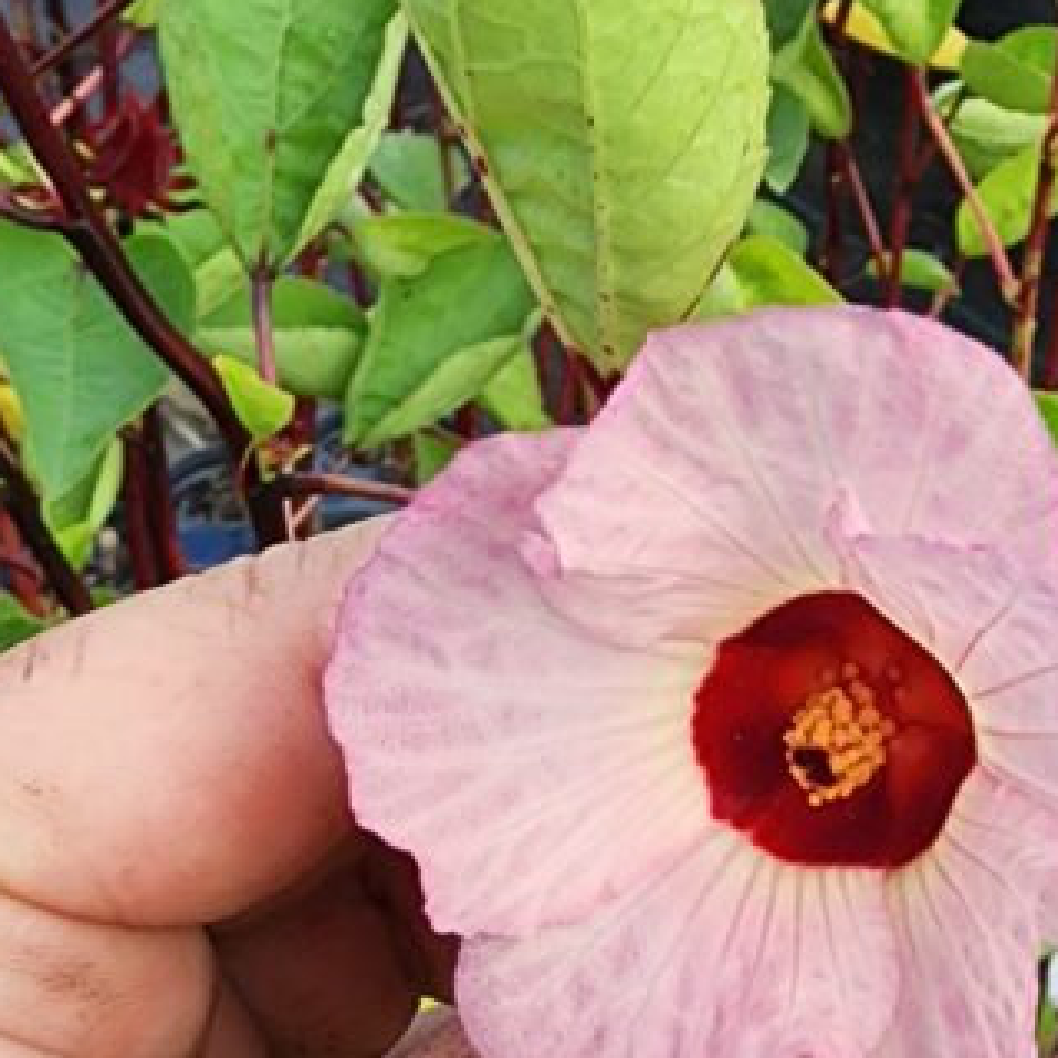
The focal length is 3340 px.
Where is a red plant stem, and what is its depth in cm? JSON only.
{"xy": [38, 121], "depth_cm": 36.4}
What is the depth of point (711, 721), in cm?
31.3
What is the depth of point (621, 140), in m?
0.277
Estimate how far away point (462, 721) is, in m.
0.294
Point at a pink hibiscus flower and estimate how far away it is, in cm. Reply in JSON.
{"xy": [777, 754], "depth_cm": 31.6}
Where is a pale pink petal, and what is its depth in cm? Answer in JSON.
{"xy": [800, 456], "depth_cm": 28.2}
